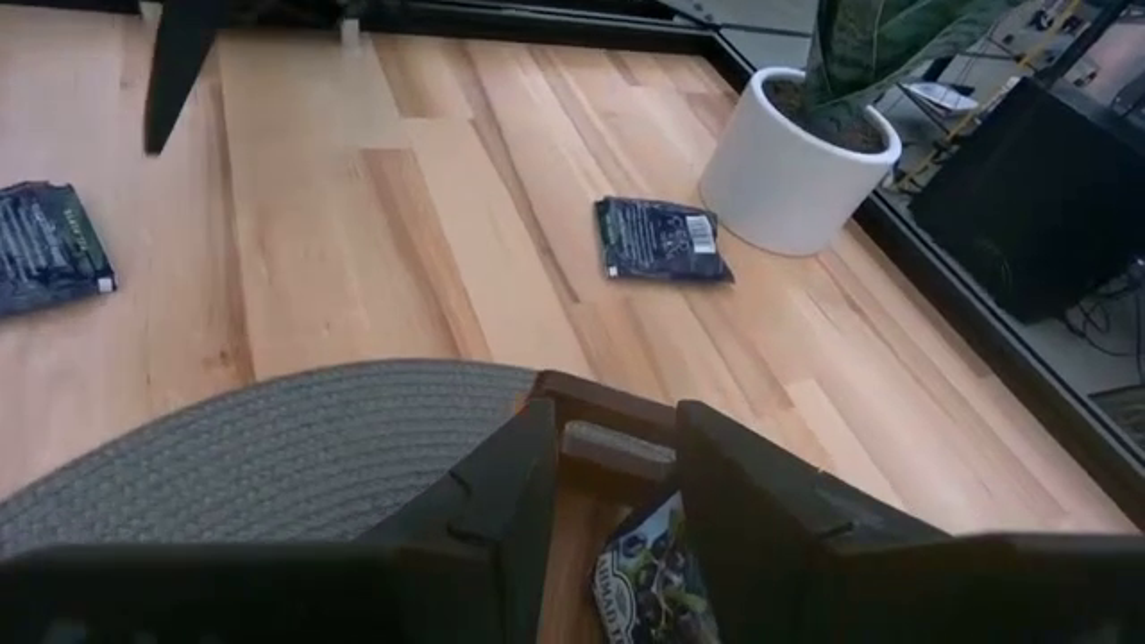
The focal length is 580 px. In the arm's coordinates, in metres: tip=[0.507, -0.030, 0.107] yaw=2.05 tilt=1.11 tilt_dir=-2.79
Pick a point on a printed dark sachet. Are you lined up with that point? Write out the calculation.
Printed dark sachet: at (639, 569)
Where the gripper would land if lowered vertically: (516, 607)
Gap right in the picture ≈ 0.029 m
Gap up in the picture ≈ 0.002 m
Picture right, in the arm's axes = (cos(yaw), sin(yaw)) = (cos(2.05), sin(2.05)) = (-0.461, 0.887)
Picture up, in the arm's axes = (-sin(yaw), cos(yaw)) = (-0.887, -0.461)
Move = gap right × picture right + gap up × picture up = 0.029 × (-0.461, 0.887) + 0.002 × (-0.887, -0.461) = (-0.015, 0.025) m
Goal = tip + move = (0.507, -0.030) + (-0.015, 0.025) = (0.492, -0.005) m
Distance to move = √((-0.015)² + 0.025²) = 0.029 m
Lined up (within 0.02 m)? 0.029 ≥ 0.02, so no
